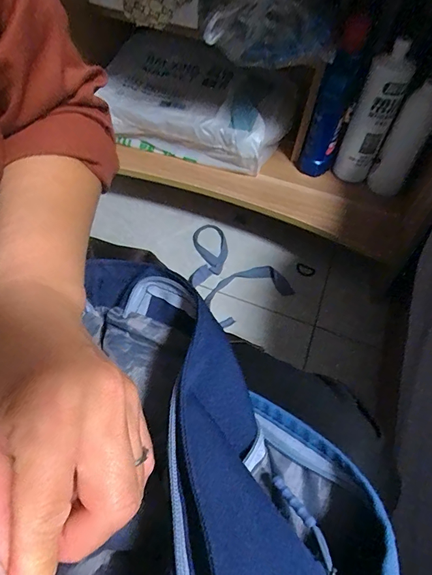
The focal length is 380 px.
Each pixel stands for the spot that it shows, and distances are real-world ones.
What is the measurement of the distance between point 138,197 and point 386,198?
22.14 inches

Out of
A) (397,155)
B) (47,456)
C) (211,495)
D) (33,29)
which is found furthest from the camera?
(397,155)

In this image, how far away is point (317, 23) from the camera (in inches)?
28.61

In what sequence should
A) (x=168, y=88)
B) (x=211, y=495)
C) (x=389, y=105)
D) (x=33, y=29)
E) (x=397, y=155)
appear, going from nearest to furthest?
1. (x=211, y=495)
2. (x=33, y=29)
3. (x=389, y=105)
4. (x=397, y=155)
5. (x=168, y=88)

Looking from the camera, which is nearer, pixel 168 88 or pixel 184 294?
pixel 184 294

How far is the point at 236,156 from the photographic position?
77.3 cm

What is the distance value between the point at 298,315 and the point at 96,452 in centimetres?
68.4

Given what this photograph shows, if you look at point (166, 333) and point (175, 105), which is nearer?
point (166, 333)

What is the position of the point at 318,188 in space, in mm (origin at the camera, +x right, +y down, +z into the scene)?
(223, -215, 833)

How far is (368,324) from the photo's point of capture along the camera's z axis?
756mm

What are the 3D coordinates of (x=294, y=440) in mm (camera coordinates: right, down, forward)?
(46, 89, 222)

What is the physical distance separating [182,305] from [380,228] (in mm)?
604

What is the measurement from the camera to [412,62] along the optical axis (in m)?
0.56

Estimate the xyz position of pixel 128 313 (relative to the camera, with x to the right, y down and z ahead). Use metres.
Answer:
(-0.061, 0.018, 0.269)

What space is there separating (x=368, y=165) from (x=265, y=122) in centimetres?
22.4

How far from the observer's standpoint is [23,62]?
212 mm

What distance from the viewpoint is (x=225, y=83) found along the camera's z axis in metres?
0.80

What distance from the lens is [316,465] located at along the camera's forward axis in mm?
214

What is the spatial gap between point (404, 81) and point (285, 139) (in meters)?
0.24

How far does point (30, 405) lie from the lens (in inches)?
5.10

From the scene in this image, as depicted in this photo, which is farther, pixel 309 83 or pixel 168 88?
pixel 168 88

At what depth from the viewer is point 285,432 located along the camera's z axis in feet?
0.74

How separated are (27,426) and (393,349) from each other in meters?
0.71
